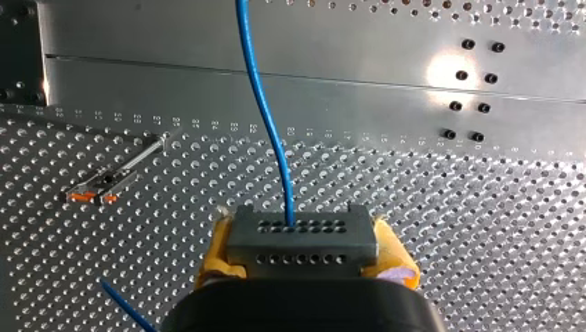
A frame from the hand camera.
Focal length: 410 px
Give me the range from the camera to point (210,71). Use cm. The z-distance from the camera to point (210,71) is 42.1 cm.
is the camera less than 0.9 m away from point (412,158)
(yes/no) yes
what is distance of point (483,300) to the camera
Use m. From the lens, point (483,300) is about 0.505 m away.
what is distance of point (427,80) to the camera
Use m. The depth of point (427,80) is 0.424 m.
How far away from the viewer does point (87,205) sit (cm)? The z-distance from the camera to point (87,205) is 46.4 cm.
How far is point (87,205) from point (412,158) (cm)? The Euclidean distance from point (87,205) to point (412,158) measures 36.1 cm.
